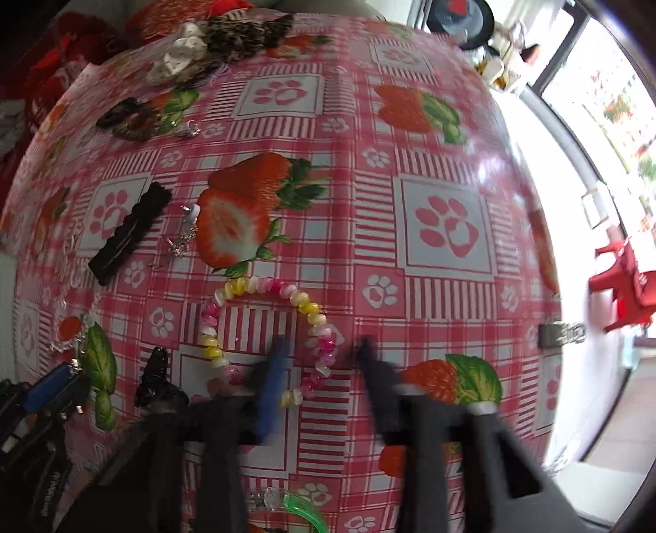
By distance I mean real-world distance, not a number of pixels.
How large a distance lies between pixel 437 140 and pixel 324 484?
256 millimetres

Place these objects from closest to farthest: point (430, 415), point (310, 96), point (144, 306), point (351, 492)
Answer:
1. point (430, 415)
2. point (351, 492)
3. point (144, 306)
4. point (310, 96)

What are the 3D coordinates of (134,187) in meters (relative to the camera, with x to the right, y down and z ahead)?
(-0.148, -0.073, 0.150)

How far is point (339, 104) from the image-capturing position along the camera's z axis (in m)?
0.171

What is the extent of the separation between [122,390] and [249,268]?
12.1 centimetres

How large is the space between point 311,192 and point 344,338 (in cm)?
8.9

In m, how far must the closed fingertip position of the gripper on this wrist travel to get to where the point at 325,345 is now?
0.007

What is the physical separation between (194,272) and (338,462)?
0.136m

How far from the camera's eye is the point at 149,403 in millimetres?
109

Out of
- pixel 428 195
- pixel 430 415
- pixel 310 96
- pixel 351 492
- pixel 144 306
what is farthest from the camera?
pixel 310 96

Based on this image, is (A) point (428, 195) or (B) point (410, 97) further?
(B) point (410, 97)

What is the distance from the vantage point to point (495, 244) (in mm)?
148

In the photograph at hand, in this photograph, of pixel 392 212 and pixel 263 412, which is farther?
pixel 392 212

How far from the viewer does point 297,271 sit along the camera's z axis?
13.7 cm

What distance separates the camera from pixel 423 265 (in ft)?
0.462

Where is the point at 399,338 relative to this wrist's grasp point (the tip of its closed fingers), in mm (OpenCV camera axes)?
(41, -5, 1)

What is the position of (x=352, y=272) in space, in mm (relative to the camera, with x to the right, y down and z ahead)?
(17, -4, 137)

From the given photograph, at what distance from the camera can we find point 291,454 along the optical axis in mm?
113

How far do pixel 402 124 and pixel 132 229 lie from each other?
219mm

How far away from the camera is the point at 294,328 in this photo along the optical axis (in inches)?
5.10

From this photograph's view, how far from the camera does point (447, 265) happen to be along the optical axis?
0.464ft

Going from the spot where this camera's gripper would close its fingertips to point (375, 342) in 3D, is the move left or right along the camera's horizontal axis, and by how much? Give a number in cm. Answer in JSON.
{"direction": "right", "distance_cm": 2.8}

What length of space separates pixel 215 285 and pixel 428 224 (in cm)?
13.4

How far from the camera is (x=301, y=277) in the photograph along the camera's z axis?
136 mm

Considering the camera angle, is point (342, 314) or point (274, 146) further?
point (274, 146)

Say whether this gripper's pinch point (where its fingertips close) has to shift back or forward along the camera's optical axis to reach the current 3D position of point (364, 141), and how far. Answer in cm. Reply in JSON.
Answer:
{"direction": "forward", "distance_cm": 3.2}

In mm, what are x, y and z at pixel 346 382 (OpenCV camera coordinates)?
(13, 53, 123)
